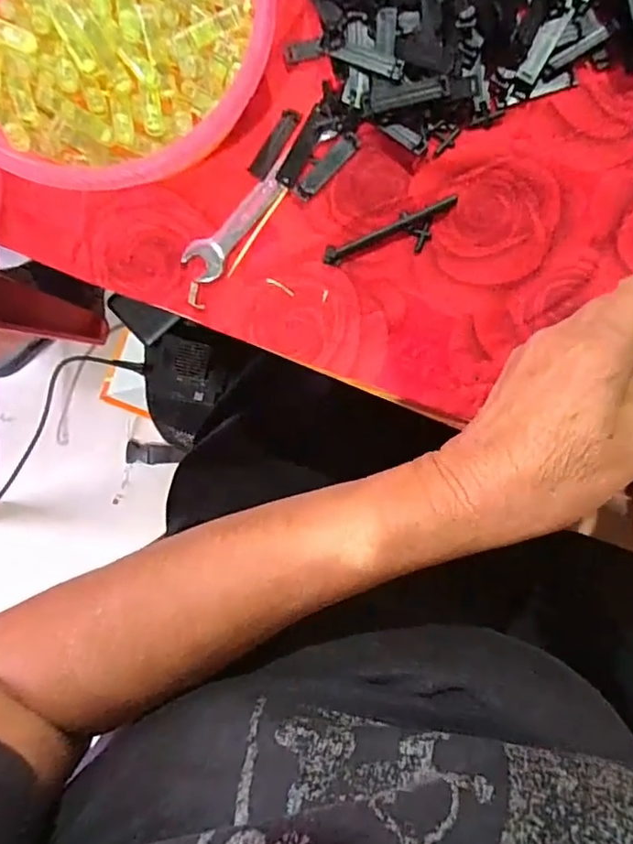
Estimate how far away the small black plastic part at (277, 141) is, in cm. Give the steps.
Opposite edges: (295, 112), (254, 177)
Physical size ≈ 4.2 cm
Size in pixels = √((295 − 254)² + (177 − 112)²) = 77 px
Focal length ≈ 570 px
Depth = focal length × physical size ÷ size in pixels = 570 × 4.2 ÷ 77 = 31.1 cm
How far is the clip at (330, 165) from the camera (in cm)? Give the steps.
Opposite edges: (356, 135), (299, 196)
Physical size ≈ 4.6 cm
Size in pixels = √((356 − 299)² + (196 − 135)²) = 83 px
Depth = focal length × physical size ÷ size in pixels = 570 × 4.6 ÷ 83 = 31.6 cm
